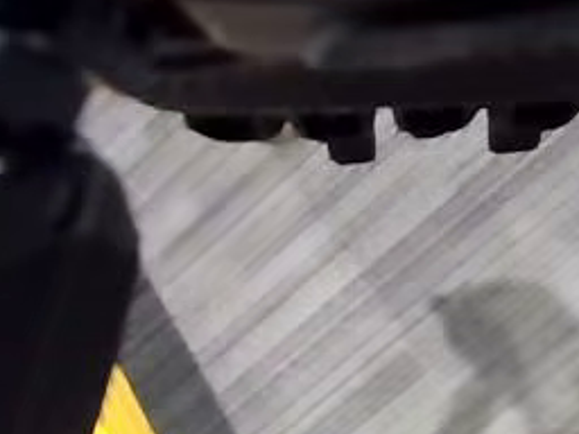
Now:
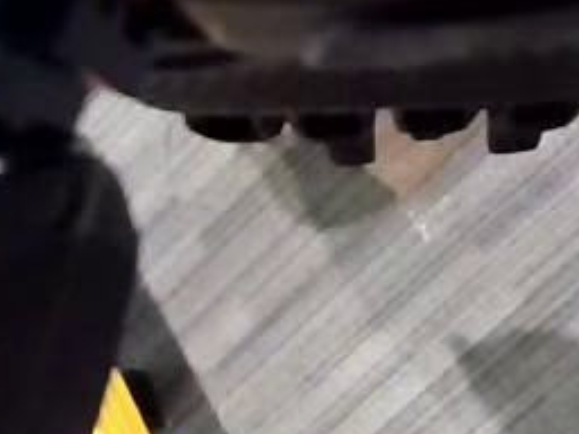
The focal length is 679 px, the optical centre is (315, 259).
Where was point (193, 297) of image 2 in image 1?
[142, 188]
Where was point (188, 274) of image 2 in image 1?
[138, 166]
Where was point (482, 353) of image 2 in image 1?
[415, 242]
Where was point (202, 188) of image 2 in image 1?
hidden
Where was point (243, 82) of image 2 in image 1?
on the gripper
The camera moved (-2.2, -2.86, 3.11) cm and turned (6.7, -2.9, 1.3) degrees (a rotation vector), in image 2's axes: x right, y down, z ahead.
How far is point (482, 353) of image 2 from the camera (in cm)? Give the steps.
Match in image 1: (415, 242)
Lens distortion: small
Corrected for the turn = (415, 242) rotated by (-6.7, 2.9, -1.3) degrees = (451, 319)
Shift in y = 319 - 353 = -34 px
Pixels from centre = 319 - 259 = 60 px
Depth = (focal length × move down - pixels from centre × move ahead) / shift = (679 × (-2.86) - 60 × 3.11) / (-34) = (-1941.94 - 186.6) / (-34) = -2128.54 / (-34) = 62.6 cm
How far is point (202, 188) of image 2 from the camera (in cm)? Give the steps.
Match in image 1: hidden, so can't triangulate
Estimated depth ≈ 78.5 cm
